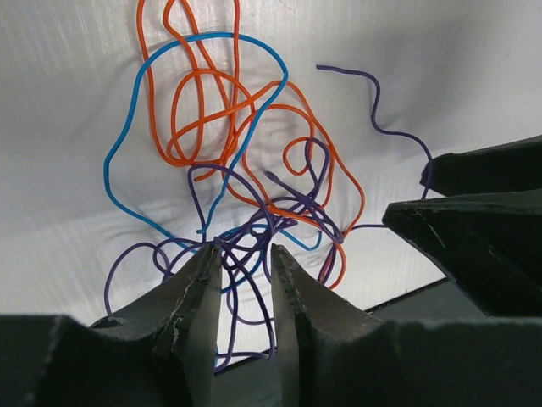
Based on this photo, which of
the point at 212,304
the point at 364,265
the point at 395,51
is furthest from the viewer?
the point at 364,265

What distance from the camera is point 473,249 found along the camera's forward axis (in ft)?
0.481

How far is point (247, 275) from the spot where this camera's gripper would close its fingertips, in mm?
47

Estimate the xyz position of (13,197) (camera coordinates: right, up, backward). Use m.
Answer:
(-0.100, 0.002, -0.136)

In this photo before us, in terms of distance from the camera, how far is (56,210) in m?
0.146

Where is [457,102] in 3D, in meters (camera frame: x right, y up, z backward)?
(0.107, 0.058, -0.217)

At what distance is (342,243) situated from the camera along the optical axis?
232mm

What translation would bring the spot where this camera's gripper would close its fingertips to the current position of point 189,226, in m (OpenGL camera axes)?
(-0.030, 0.009, -0.029)

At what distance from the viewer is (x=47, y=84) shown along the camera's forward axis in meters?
0.124

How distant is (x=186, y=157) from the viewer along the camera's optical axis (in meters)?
0.160

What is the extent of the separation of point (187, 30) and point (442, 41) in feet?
0.431

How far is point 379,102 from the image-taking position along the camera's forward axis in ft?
0.629

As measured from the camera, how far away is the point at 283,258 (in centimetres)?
12.3

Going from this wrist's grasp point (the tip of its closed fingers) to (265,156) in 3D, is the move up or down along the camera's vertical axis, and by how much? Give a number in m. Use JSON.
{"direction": "up", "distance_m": 0.042}

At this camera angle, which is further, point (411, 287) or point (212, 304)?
point (411, 287)

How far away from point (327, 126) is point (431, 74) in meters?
0.066

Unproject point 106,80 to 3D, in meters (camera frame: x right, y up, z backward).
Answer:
(-0.061, 0.045, -0.132)

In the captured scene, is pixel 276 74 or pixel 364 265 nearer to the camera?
pixel 276 74

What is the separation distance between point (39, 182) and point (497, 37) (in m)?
0.239

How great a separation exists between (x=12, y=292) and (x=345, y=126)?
17.4 centimetres

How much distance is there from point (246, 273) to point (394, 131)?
0.365 feet

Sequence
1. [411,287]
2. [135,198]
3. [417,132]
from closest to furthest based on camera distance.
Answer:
[135,198]
[417,132]
[411,287]

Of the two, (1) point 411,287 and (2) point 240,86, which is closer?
(2) point 240,86

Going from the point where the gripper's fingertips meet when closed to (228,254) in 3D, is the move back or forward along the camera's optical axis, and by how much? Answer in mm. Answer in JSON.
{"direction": "forward", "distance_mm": 33}

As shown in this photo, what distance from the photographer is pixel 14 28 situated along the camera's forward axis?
0.113 metres

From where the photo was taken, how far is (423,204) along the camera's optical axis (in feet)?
0.516

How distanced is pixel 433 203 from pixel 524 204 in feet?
0.104
